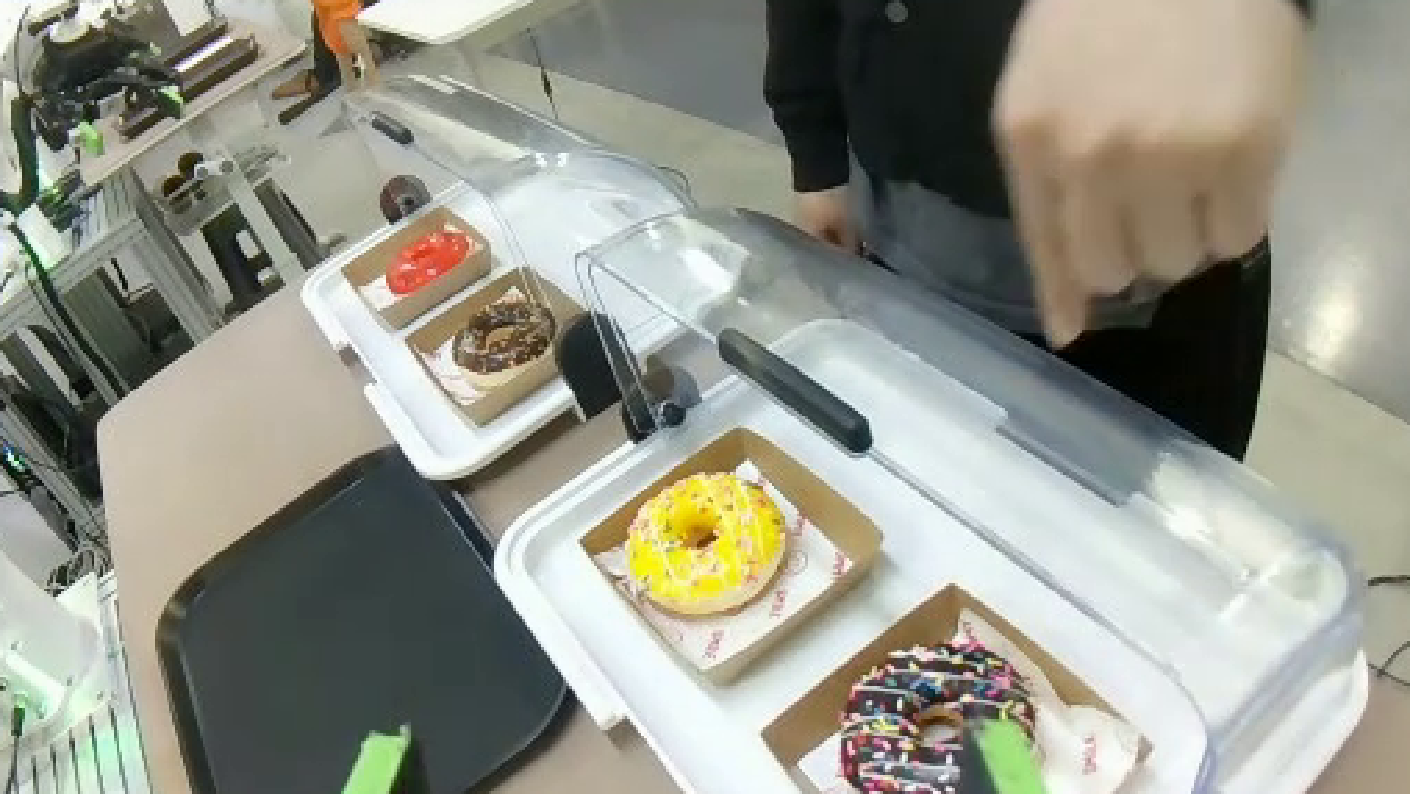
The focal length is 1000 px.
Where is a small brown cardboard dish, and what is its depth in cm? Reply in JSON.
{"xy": [814, 501], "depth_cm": 58.0}
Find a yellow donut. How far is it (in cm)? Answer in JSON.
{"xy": [711, 537], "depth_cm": 58.3}
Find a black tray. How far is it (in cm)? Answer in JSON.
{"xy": [359, 614], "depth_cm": 67.3}
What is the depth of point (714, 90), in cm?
316.2
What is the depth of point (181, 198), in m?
2.50
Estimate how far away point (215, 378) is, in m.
1.01
